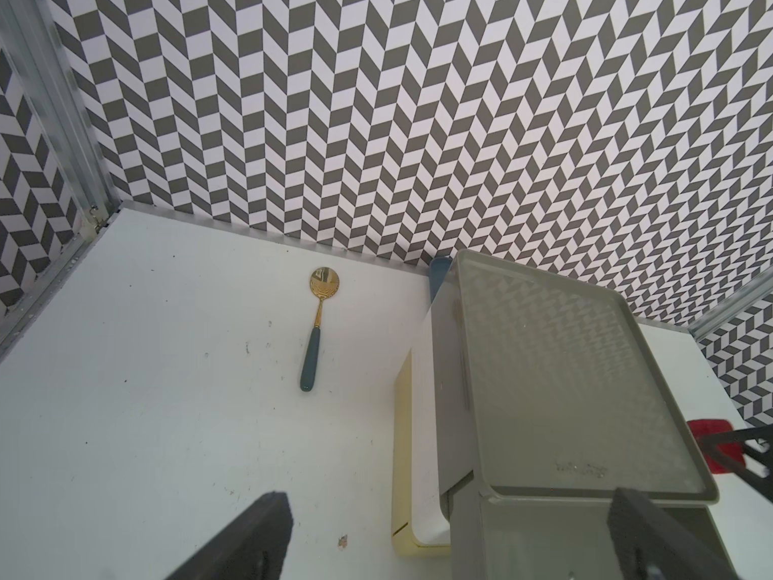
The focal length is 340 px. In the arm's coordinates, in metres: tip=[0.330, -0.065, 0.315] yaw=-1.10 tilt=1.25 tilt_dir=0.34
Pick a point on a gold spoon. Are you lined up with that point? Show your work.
Gold spoon: pixel (325, 282)
Spot straight below the gripper: below the picture
Offset right in the picture ~ -0.065 m
Offset up in the picture ~ 0.337 m
Picture right, in the arm's axes = (cos(yaw), sin(yaw)) = (cos(-1.10), sin(-1.10)) = (0.454, -0.891)
Picture up, in the arm's axes = (-sin(yaw), cos(yaw)) = (0.891, 0.454)
Move = offset right * picture right + offset up * picture up = -0.065 * (0.454, -0.891) + 0.337 * (0.891, 0.454) = (0.271, 0.211) m
Goal = tip + move = (0.330, -0.065) + (0.271, 0.211) = (0.601, 0.146) m
Distance to move = sqrt(0.271**2 + 0.211**2) = 0.343 m
Lined up (within 0.02 m)? 0.343 >= 0.02, so no
